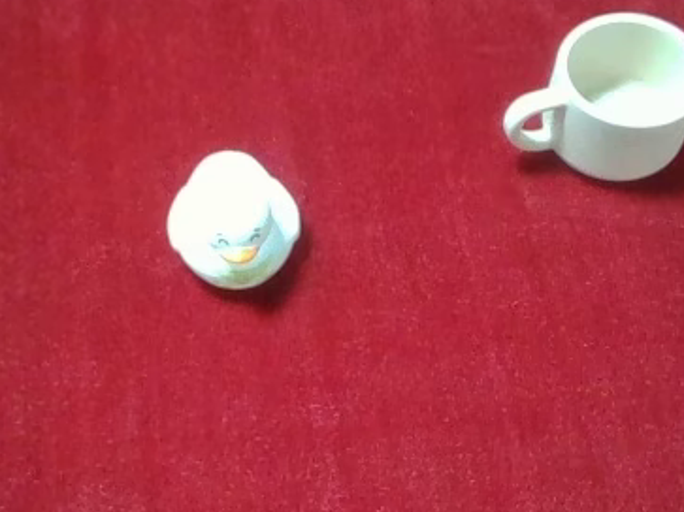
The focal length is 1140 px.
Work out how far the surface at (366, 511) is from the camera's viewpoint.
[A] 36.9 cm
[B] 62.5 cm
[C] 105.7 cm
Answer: A
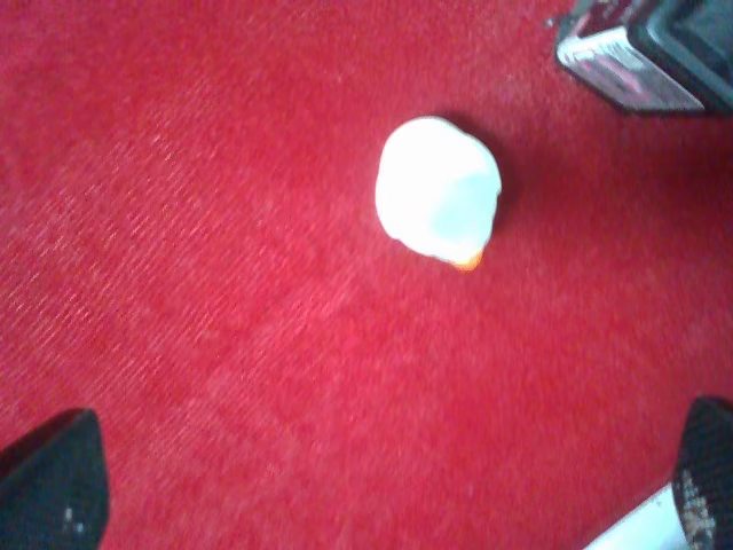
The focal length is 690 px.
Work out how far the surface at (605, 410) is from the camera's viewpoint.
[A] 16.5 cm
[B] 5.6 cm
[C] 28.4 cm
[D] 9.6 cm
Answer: C
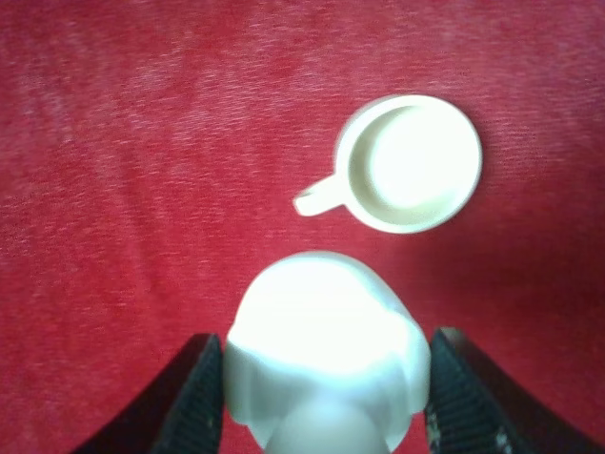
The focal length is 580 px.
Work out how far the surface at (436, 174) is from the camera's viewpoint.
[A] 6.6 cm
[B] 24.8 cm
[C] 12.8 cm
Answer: B
